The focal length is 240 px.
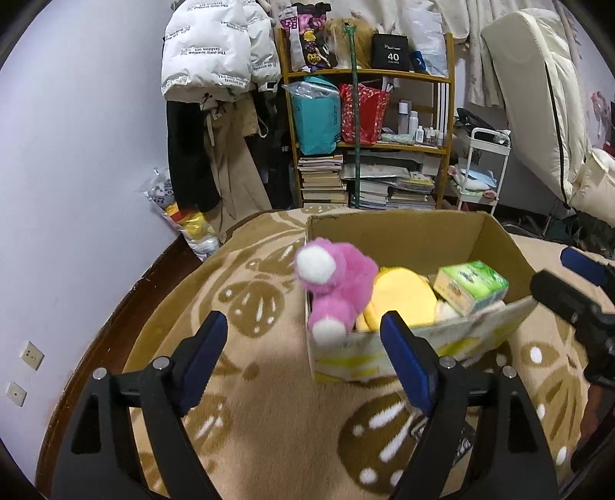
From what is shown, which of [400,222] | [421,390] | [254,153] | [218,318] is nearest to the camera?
[421,390]

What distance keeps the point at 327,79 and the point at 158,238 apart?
40.58 inches

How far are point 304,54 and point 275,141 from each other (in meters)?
0.439

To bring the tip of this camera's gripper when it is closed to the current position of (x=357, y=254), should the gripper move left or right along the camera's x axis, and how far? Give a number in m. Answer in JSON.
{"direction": "right", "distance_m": 0.035}

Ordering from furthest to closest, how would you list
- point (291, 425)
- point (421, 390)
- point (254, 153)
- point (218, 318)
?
point (254, 153), point (291, 425), point (218, 318), point (421, 390)

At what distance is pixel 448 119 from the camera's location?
2.364ft

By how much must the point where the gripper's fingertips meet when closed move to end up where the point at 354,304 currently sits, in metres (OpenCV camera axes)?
(0.031, -0.002, 0.010)

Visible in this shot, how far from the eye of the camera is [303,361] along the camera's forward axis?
24.3cm

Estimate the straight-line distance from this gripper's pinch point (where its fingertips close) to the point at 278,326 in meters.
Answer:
0.173

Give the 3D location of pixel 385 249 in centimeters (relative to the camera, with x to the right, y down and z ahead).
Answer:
(10.0, -0.2, 28.0)

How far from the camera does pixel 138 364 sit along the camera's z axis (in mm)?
304

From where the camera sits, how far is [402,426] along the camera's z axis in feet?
0.561

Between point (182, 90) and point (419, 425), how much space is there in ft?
2.704

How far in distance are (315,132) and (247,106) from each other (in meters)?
0.310

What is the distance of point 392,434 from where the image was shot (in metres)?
0.166

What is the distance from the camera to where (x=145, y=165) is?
2.674ft

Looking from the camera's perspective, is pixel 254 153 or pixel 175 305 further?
pixel 254 153

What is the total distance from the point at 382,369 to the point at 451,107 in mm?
976

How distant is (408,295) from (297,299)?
16.0 centimetres

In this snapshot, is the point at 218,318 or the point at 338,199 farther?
the point at 338,199

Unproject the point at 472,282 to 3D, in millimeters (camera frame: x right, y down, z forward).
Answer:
(154, 29, 176)

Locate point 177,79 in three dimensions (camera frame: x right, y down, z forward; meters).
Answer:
(-0.335, -0.454, 0.436)

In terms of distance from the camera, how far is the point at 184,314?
0.335 metres

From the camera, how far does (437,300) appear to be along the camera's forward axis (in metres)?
0.201

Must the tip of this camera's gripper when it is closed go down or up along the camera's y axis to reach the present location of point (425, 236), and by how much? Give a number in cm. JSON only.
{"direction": "up", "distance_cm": 5.2}

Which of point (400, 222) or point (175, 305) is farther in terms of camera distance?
point (175, 305)

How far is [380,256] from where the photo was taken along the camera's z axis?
0.287 m
